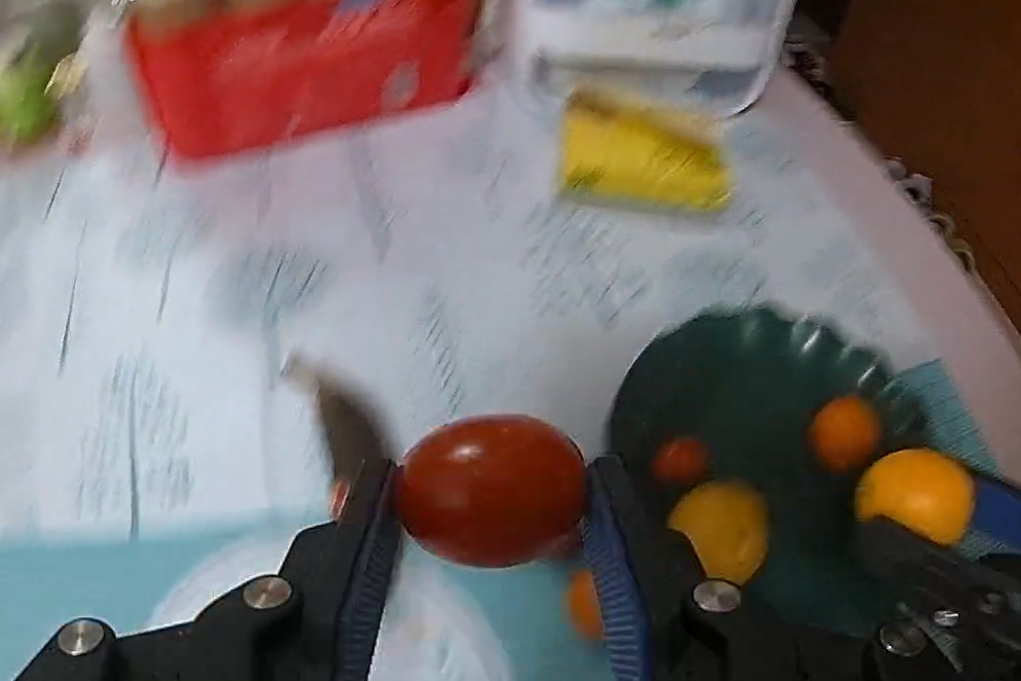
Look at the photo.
[request] Can you tell how far the rough red round fruit at (487,490) is from the camera in inches? No need to be exact. Leave out the unit.
[reply] 4
[request] what depth is the orange at (842,434) at
I need it in inches. No need to be exact. Leave out the unit.
[reply] 13
[request] teleop here, will the rough red round fruit at (487,490) fit between the pads at 2 in open? Yes or no?
[reply] yes
